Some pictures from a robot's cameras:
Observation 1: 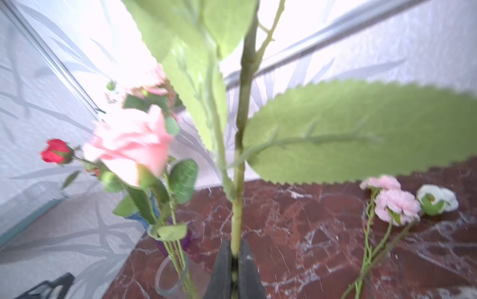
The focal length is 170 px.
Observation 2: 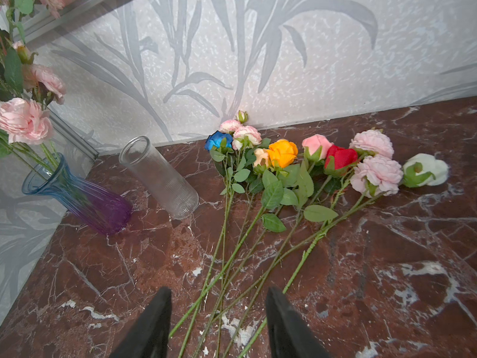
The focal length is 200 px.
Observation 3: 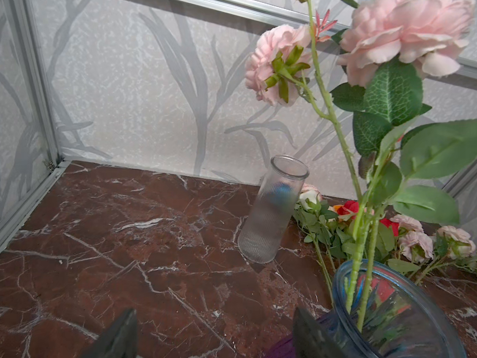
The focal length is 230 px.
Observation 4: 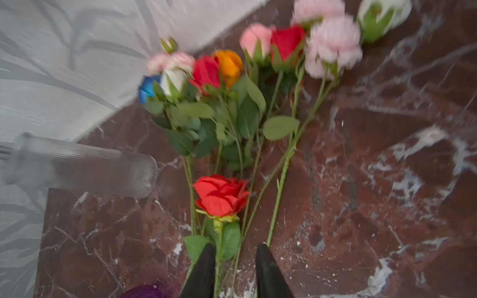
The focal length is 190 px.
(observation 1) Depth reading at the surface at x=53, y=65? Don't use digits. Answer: Six hundred fifty-four millimetres.
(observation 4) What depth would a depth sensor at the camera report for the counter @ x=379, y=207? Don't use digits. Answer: Two hundred twenty-five millimetres.
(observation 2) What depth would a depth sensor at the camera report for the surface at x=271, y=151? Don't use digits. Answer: Four hundred sixty-seven millimetres.
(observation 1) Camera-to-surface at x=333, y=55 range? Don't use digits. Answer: Four hundred forty millimetres.
